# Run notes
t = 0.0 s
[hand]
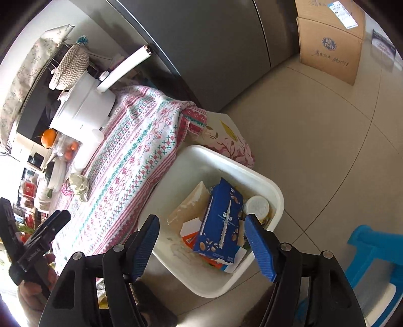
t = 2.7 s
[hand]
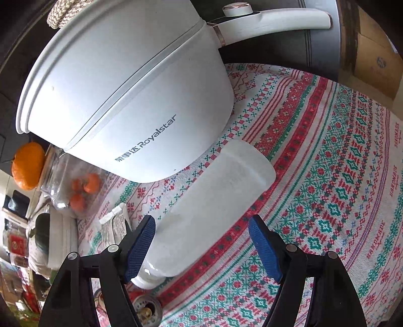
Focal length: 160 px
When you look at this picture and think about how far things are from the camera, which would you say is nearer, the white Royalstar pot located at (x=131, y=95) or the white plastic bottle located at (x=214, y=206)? the white Royalstar pot
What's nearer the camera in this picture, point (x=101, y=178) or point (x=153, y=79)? point (x=153, y=79)
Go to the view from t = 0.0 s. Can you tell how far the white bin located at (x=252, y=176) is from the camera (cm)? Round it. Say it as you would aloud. twenty-four centimetres
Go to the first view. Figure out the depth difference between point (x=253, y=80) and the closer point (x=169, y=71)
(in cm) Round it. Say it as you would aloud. thirteen centimetres
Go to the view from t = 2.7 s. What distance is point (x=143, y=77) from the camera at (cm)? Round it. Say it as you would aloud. eight centimetres
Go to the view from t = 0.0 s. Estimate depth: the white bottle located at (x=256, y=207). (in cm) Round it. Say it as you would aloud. thirty-one centimetres
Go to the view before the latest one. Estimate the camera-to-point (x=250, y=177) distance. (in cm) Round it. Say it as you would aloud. twenty-four centimetres
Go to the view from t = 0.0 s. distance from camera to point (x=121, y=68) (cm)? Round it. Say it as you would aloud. thirty-one centimetres
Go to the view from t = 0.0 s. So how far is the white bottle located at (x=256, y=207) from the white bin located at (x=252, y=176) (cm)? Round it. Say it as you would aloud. eleven centimetres
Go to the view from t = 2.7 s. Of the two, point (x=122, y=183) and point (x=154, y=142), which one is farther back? point (x=122, y=183)
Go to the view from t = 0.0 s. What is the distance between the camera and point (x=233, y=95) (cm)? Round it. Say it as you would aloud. fifty-six centimetres
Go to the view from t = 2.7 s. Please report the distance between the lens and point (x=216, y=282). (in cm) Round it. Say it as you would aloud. twelve centimetres
